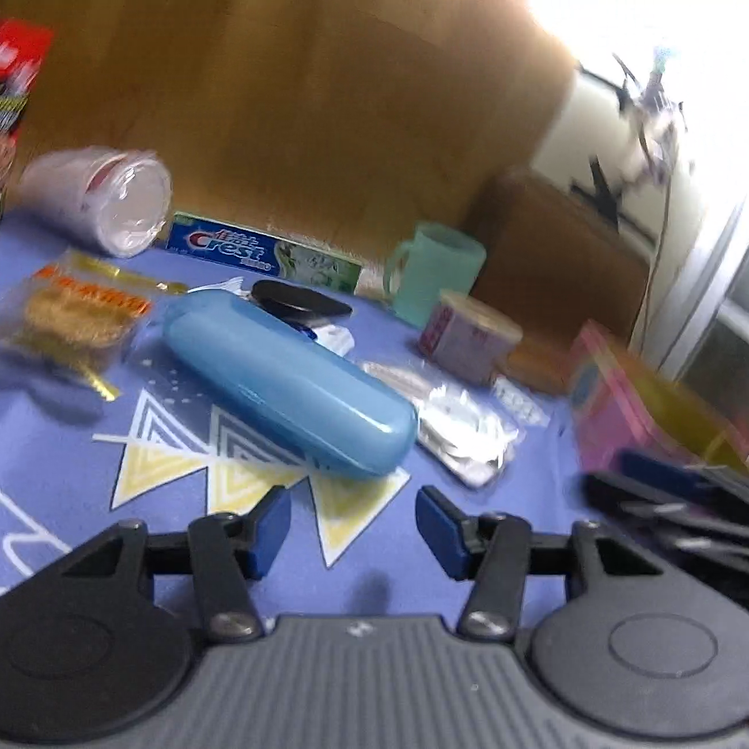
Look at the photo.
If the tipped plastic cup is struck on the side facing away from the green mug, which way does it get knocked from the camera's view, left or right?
right
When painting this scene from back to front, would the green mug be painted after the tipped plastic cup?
no
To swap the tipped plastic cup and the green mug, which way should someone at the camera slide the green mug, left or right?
left
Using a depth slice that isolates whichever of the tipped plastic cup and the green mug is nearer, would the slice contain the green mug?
no
